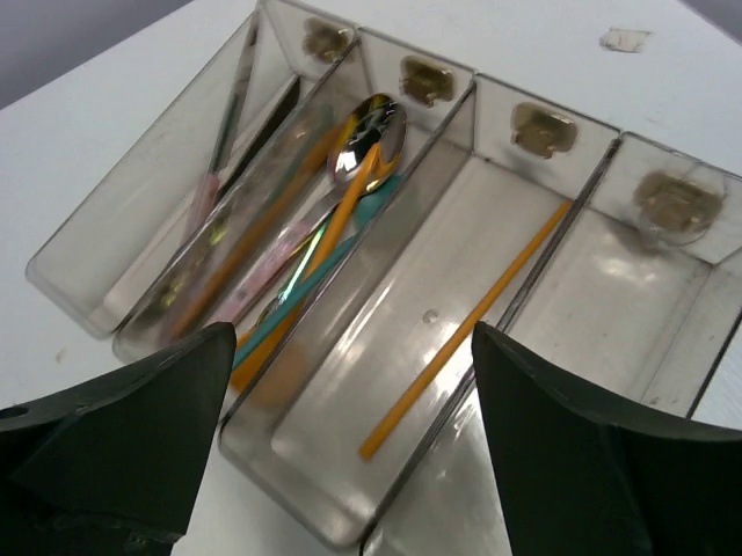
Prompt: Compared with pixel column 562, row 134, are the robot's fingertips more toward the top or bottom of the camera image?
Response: bottom

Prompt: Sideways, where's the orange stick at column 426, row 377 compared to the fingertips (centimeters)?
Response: right 3.6

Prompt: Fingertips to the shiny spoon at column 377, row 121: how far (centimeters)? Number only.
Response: 18.1

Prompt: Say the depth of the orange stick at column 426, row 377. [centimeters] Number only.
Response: 25.0

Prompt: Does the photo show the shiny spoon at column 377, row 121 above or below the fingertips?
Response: above

